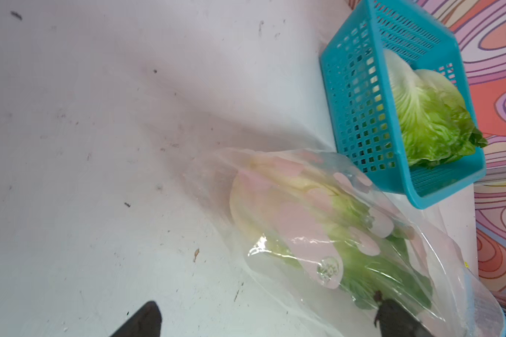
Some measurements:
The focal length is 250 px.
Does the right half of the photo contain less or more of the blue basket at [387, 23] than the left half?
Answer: More.
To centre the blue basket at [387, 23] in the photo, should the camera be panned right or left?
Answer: Right.
